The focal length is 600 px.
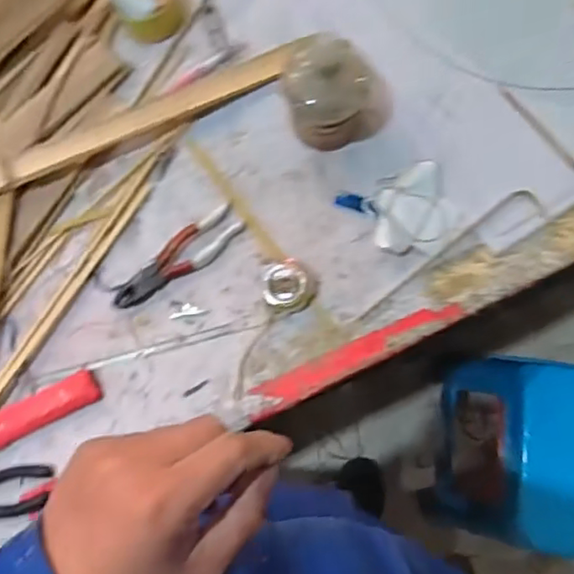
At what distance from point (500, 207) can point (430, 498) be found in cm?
85.7

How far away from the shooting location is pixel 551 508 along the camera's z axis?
2.845ft

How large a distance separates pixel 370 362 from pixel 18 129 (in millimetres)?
530

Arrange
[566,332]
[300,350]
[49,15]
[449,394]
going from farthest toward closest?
[566,332], [449,394], [49,15], [300,350]

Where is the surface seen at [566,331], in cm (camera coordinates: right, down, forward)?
(64.9, 10.2, 140.1)

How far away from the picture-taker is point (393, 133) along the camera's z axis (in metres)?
0.744

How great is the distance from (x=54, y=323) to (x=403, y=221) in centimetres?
42.3

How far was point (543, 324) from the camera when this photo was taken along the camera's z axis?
1425 mm

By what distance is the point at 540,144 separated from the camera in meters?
0.713

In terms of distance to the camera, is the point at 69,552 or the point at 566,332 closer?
the point at 69,552

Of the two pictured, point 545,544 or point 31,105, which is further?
point 545,544

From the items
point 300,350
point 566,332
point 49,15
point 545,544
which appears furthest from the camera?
point 566,332

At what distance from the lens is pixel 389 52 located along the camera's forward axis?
765mm

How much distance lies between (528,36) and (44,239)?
25.67 inches

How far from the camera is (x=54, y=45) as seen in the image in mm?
765

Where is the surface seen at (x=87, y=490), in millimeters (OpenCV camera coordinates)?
(-92, 94, 277)

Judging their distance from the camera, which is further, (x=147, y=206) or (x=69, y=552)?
(x=147, y=206)

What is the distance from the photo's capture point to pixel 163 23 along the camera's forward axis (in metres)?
0.769

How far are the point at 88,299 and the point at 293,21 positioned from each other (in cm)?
43.2

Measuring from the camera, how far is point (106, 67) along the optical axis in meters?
0.749

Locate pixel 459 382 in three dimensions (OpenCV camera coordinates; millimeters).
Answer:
(337, 186, 1177)

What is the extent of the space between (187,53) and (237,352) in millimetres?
391

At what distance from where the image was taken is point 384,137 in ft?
2.441
